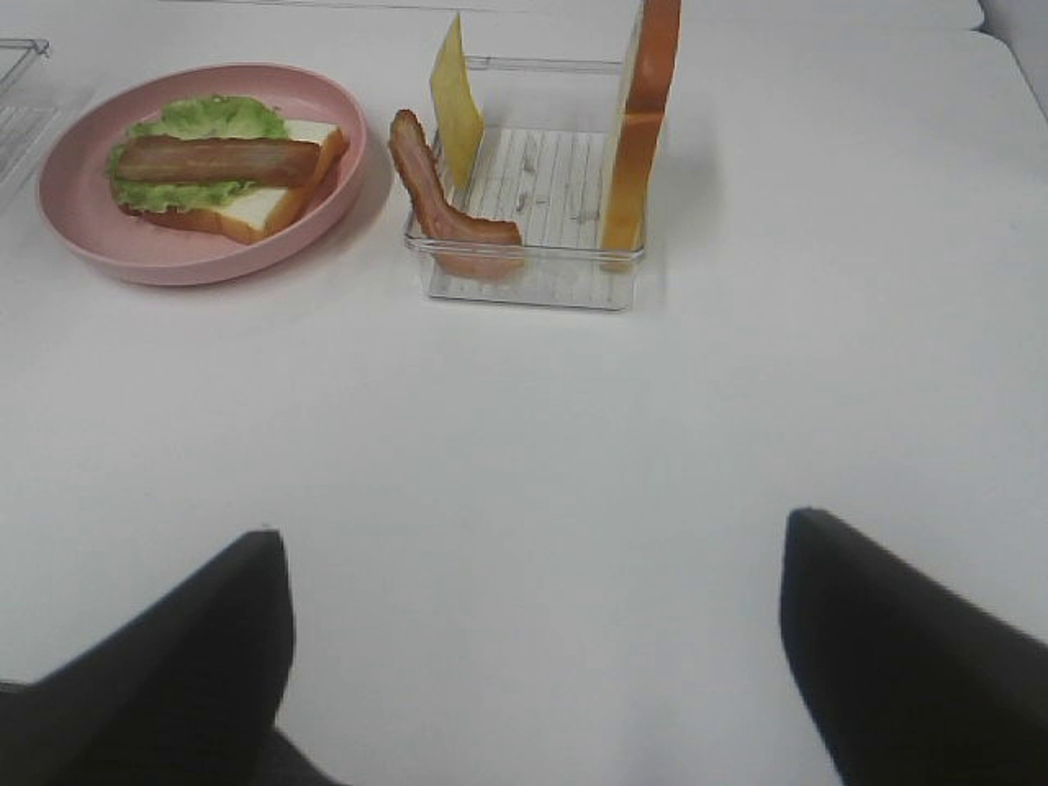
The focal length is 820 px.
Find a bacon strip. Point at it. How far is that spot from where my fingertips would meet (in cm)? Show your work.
Where the fingertips would meet: pixel (526, 576), depth: about 12.0 cm
Bacon strip: pixel (154, 159), depth: about 51.8 cm
Forward = object depth - fingertip depth = 51.8 - 12.0 = 39.8 cm
Right of the fingertips: about -23.2 cm
Down from the fingertips: about -16.0 cm
Total distance = sqrt(forward^2 + right^2 + down^2) = sqrt(39.8^2 + (-23.2)^2 + (-16.0)^2) = 48.8 cm
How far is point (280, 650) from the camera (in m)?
0.113
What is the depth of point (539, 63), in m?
0.566
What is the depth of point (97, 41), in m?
0.668
